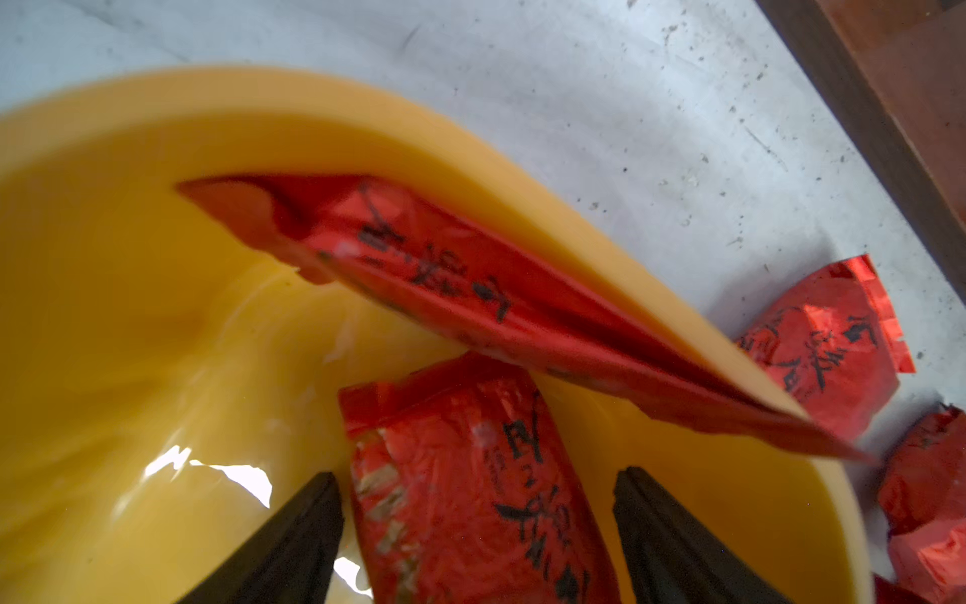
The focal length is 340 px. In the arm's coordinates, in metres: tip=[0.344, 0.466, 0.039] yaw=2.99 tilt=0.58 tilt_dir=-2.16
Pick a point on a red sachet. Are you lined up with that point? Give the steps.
Red sachet: at (474, 519)
Where the gripper would land: (478, 488)
Offset right in the picture ≈ -0.005 m
Offset up in the picture ≈ 0.000 m
Picture right, in the arm's axes = (cos(yaw), sin(yaw)) = (cos(2.99), sin(2.99)) = (-0.989, 0.151)
Picture up, in the arm's axes = (-sin(yaw), cos(yaw)) = (-0.151, -0.989)
Move = offset right × picture right + offset up × picture up = -0.005 × (-0.989, 0.151) + 0.000 × (-0.151, -0.989) = (0.005, -0.001) m
Goal = tip + move = (0.344, 0.466) + (0.005, -0.001) = (0.349, 0.465) m
Length of the move = √(0.005² + (-0.001)²) = 0.005 m
Lined up (within 0.02 m)? 0.005 < 0.02, so yes
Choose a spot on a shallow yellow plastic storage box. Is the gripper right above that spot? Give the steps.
Shallow yellow plastic storage box: at (179, 357)
Where the gripper would land: (478, 488)
Offset right in the picture ≈ -0.074 m
Offset up in the picture ≈ 0.035 m
Picture right, in the arm's axes = (cos(yaw), sin(yaw)) = (cos(2.99), sin(2.99)) = (-0.989, 0.151)
Picture up, in the arm's axes = (-sin(yaw), cos(yaw)) = (-0.151, -0.989)
Move = offset right × picture right + offset up × picture up = -0.074 × (-0.989, 0.151) + 0.035 × (-0.151, -0.989) = (0.068, -0.046) m
Goal = tip + move = (0.344, 0.466) + (0.068, -0.046) = (0.412, 0.420) m
Length of the move = √(0.068² + (-0.046)²) = 0.082 m
Lined up (within 0.02 m)? 0.082 ≥ 0.02, so no
